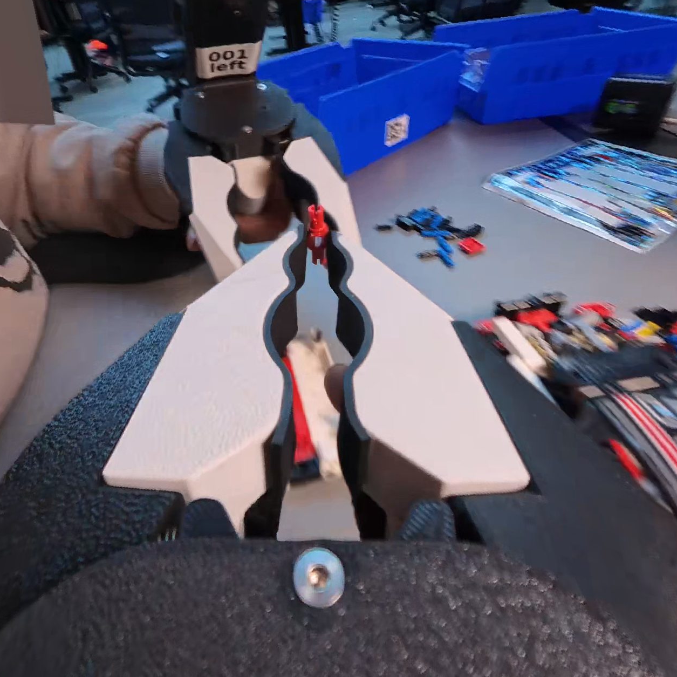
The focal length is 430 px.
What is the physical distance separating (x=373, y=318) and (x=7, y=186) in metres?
0.396

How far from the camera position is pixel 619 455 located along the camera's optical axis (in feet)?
0.600

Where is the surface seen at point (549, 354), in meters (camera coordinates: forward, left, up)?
(0.240, -0.113, -0.006)

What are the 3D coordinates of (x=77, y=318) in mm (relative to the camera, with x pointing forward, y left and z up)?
(340, 209, 18)

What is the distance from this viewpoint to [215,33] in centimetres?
21.4

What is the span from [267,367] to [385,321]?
2.8 centimetres

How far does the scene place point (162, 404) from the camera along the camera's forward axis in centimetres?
7.6

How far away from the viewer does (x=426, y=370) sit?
0.084 meters

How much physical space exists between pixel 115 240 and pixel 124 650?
0.406 metres

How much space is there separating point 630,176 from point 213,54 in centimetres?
43.6

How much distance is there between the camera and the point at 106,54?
3807 mm

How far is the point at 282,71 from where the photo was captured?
56.5cm

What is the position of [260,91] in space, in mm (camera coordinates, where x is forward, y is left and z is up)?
(259, 51, 162)

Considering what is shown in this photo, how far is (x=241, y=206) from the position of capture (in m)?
0.275

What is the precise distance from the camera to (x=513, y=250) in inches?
14.50

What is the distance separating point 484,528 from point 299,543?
0.025 m

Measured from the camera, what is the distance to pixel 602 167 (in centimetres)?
46.4
